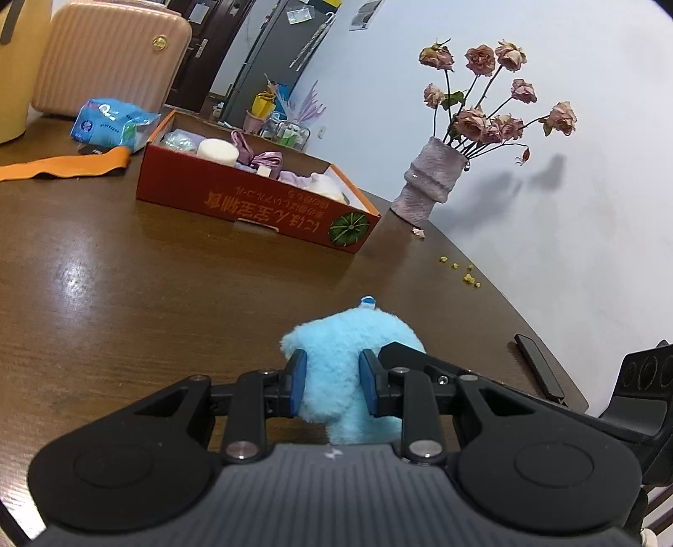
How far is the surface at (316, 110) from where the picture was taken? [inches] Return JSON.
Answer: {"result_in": 80.5}
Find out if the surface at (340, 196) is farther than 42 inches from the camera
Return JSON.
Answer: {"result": false}
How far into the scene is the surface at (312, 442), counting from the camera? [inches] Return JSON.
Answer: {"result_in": 7.5}
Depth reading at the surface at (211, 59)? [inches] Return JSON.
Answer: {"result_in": 131.5}
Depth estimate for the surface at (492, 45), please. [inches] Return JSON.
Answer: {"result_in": 32.6}
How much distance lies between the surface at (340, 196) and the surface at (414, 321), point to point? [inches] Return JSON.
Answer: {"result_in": 8.2}
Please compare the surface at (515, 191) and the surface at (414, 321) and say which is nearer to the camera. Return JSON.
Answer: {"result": "surface at (414, 321)"}
